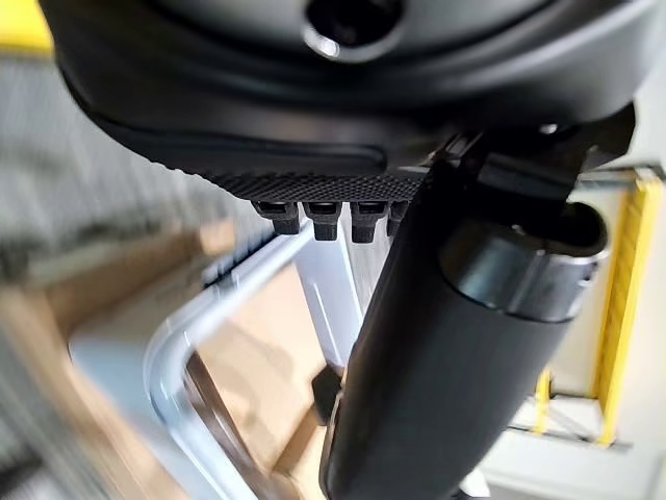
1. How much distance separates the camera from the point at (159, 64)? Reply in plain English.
In camera coordinates, the point at (159, 64) has a depth of 1.6 in.
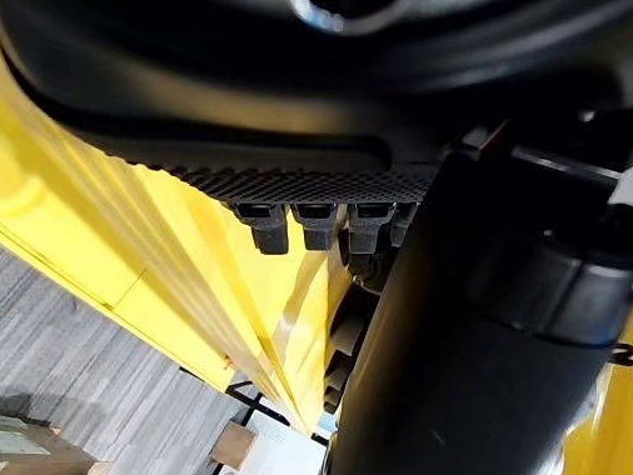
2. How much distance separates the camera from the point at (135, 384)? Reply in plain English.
In camera coordinates, the point at (135, 384) has a depth of 46.3 in.
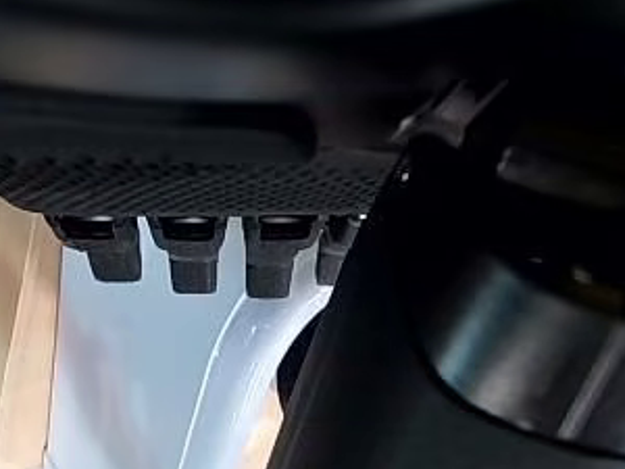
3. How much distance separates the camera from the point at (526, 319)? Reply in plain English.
In camera coordinates, the point at (526, 319) has a depth of 2.0 in.
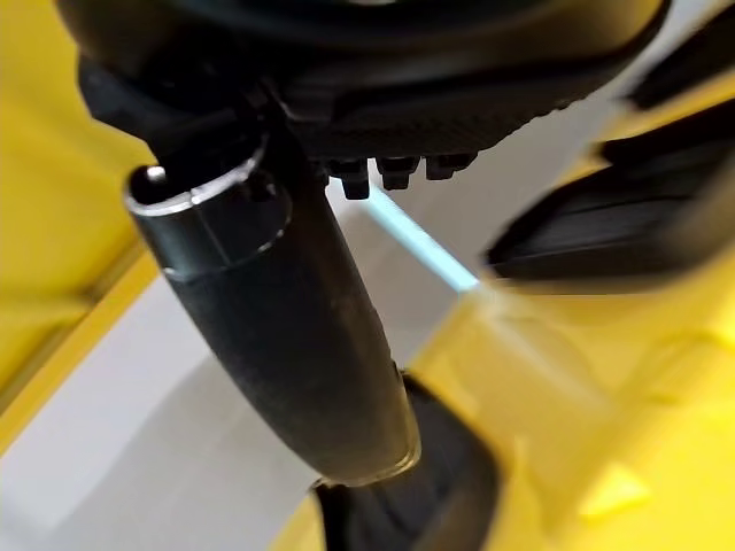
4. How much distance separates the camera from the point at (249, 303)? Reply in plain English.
In camera coordinates, the point at (249, 303) has a depth of 2.4 in.
